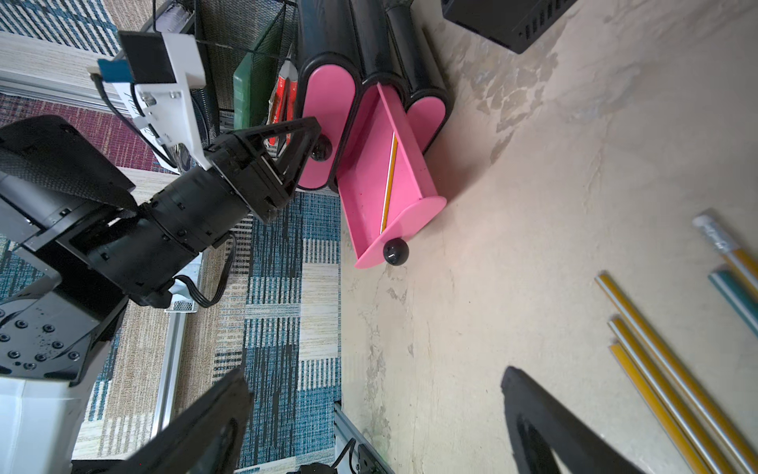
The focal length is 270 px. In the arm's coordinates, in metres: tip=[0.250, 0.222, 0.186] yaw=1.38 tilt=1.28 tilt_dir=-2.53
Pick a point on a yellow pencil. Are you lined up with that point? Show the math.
Yellow pencil: at (659, 410)
Where the gripper would land if lowered straight down: (640, 359)
Gap right in the image ≈ 0.004 m
Gap up in the image ≈ -0.024 m
Image right, in the arm's axes = (cos(yaw), sin(yaw)) = (cos(1.38), sin(1.38)) = (0.190, 0.982)
Image up, in the arm's axes = (-sin(yaw), cos(yaw)) = (-0.982, 0.190)
Move = gap right × image right + gap up × image up = 0.004 × (0.190, 0.982) + (-0.024) × (-0.982, 0.190) = (0.024, -0.001) m
New position = tip + move = (0.250, 0.222) + (0.024, -0.001) = (0.274, 0.221) m
Distance to move = √(0.024² + (-0.001)²) = 0.024 m
Lined up (within 0.02 m)? 0.024 ≥ 0.02, so no
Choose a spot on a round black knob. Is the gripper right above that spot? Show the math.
Round black knob: at (396, 247)
Where the gripper would land if lowered straight down: (640, 359)
Gap right in the image ≈ -0.174 m
Gap up in the image ≈ 0.093 m
Image right, in the arm's axes = (cos(yaw), sin(yaw)) = (cos(1.38), sin(1.38)) = (0.190, 0.982)
Image up, in the arm's axes = (-sin(yaw), cos(yaw)) = (-0.982, 0.190)
Move = gap right × image right + gap up × image up = -0.174 × (0.190, 0.982) + 0.093 × (-0.982, 0.190) = (-0.124, -0.153) m
New position = tip + move = (0.250, 0.222) + (-0.124, -0.153) = (0.126, 0.069) m
Distance to move = √((-0.124)² + (-0.153)²) = 0.197 m
Lined up (within 0.02 m)? 0.197 ≥ 0.02, so no
